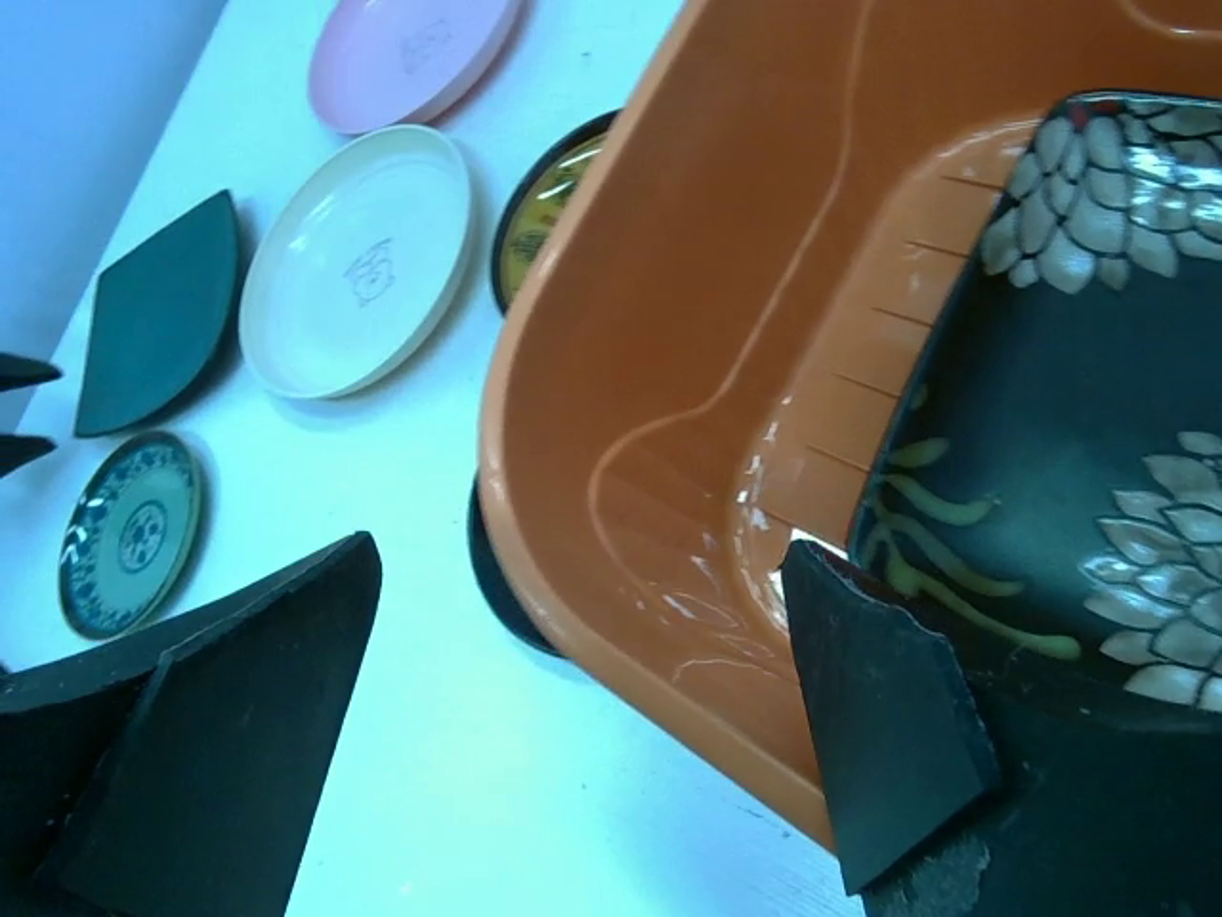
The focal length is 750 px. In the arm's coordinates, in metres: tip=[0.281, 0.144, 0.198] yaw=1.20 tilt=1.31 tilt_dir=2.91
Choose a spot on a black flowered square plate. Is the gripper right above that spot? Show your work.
Black flowered square plate: at (1070, 383)
Spot straight below the gripper: (806, 663)
Error right in the image ≈ 0.104 m
Error up in the image ≈ 0.070 m
Image right, in the arm's axes = (cos(yaw), sin(yaw)) = (cos(1.20), sin(1.20)) = (0.362, 0.932)
Image up, in the arm's axes = (-sin(yaw), cos(yaw)) = (-0.932, 0.362)
Move = error right × image right + error up × image up = 0.104 × (0.362, 0.932) + 0.070 × (-0.932, 0.362) = (-0.028, 0.122) m
Goal = tip + move = (0.281, 0.144) + (-0.028, 0.122) = (0.253, 0.266) m
Length of the move = √((-0.028)² + 0.122²) = 0.125 m
Lined up (within 0.02 m)? 0.125 ≥ 0.02, so no
